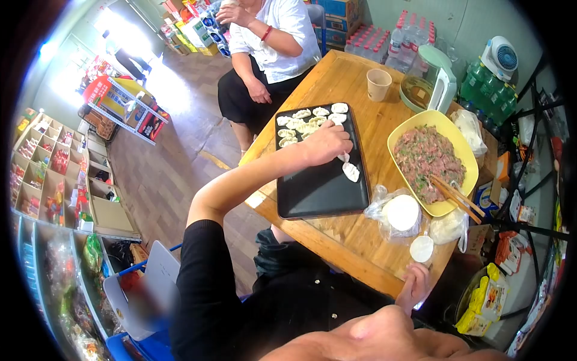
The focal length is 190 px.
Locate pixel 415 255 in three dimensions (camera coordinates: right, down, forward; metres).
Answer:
(0.308, 0.179, 0.364)

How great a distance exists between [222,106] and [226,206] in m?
0.651

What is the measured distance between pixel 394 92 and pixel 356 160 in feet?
0.957

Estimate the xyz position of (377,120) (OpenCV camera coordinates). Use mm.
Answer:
(245, -184, 475)

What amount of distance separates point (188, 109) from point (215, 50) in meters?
0.957

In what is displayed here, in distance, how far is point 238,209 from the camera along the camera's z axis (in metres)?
1.181

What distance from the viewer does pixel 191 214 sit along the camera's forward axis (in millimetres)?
302

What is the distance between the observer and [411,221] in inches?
13.47

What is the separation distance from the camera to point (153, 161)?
1.561 m

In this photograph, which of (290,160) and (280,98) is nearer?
(290,160)

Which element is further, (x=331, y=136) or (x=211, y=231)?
(x=331, y=136)

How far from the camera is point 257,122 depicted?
2.902 feet

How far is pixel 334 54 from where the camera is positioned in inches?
22.93

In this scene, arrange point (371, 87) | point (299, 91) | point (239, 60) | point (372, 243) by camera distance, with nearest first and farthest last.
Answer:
1. point (372, 243)
2. point (371, 87)
3. point (299, 91)
4. point (239, 60)

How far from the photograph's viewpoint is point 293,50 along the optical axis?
0.563m

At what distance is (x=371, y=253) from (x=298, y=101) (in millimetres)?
490

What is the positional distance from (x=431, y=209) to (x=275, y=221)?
0.392 m

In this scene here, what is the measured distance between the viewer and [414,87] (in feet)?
1.467

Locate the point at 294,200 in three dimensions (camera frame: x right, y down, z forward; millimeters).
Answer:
(4, 42, 466)

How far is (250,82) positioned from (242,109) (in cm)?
13.9

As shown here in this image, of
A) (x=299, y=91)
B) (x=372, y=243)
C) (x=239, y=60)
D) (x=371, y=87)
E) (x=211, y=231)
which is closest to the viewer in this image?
(x=211, y=231)

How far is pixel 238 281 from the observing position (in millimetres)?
1055

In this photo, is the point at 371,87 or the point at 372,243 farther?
the point at 371,87
